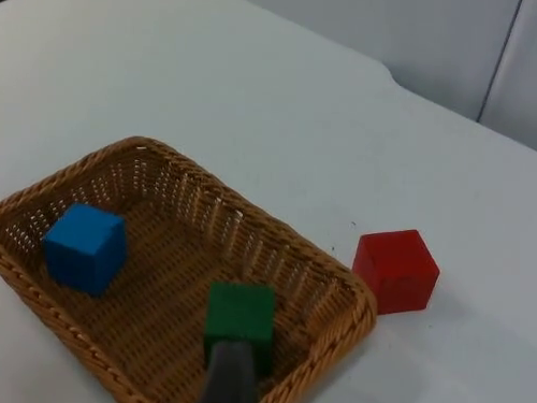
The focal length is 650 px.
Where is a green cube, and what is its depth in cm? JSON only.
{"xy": [240, 307], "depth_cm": 47.3}
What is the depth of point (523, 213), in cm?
63.7
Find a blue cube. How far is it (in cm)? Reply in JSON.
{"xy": [84, 245], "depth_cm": 52.0}
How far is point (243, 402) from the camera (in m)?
0.09
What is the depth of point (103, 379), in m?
0.44
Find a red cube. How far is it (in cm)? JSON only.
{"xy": [394, 263], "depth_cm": 52.3}
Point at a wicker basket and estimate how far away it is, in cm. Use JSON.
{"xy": [194, 232], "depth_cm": 59.3}
